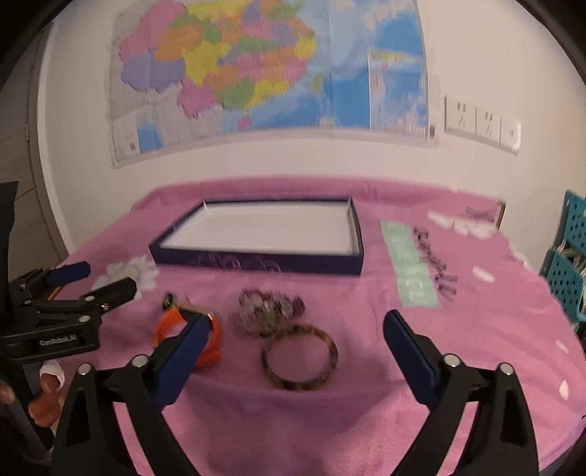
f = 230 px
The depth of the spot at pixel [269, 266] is 26.5 centimetres.
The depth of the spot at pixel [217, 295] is 23.9 centimetres.
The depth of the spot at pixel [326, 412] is 12.6 centimetres.
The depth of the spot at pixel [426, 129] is 37.4 centimetres.
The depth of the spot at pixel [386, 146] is 41.8 centimetres.
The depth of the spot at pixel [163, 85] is 39.5 centimetres.
